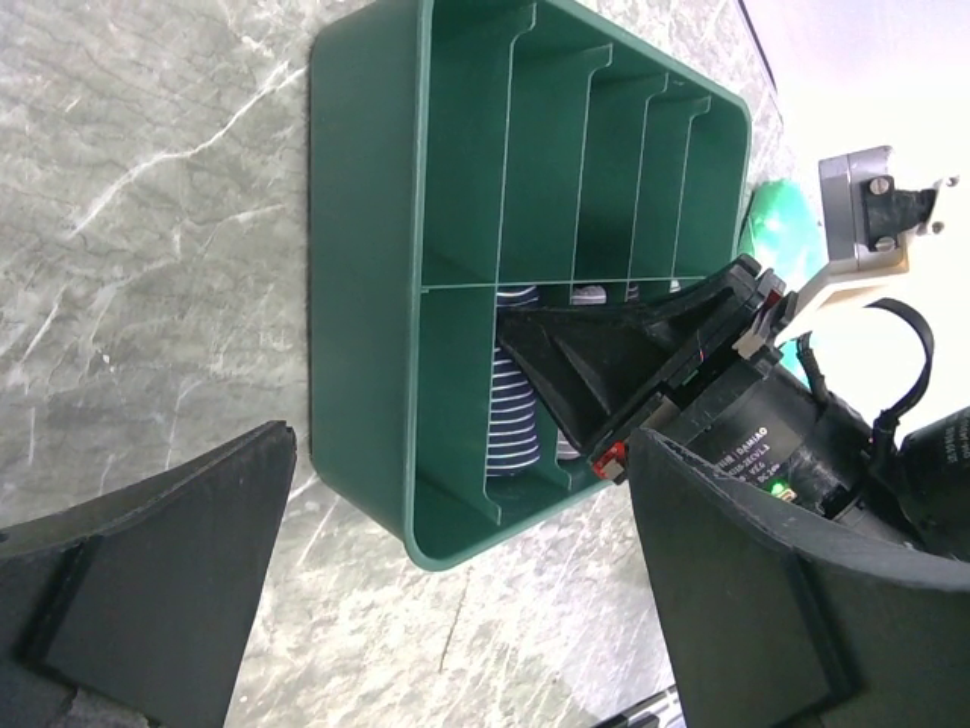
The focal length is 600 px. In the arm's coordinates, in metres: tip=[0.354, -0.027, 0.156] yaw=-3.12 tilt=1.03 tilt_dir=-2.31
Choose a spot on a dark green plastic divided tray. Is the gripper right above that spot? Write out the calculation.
Dark green plastic divided tray: pixel (500, 143)
Going straight down, the gripper lands at: (206, 359)
Error right in the picture ≈ 0.102 m
Error up in the picture ≈ 0.090 m
Picture right, in the arm's axes = (cos(yaw), sin(yaw)) = (cos(-3.12), sin(-3.12)) = (-1.000, -0.022)
Picture up, in the arm's axes = (-sin(yaw), cos(yaw)) = (0.022, -1.000)
Move = error right · picture right + error up · picture up = 0.102 · (-1.000, -0.022) + 0.090 · (0.022, -1.000) = (-0.100, -0.092) m
Target = tip + move = (0.354, -0.027) + (-0.100, -0.092) = (0.254, -0.119) m
Length of the move = √((-0.100)² + (-0.092)²) = 0.136 m
Lined up (within 0.02 m)? 0.136 ≥ 0.02, so no
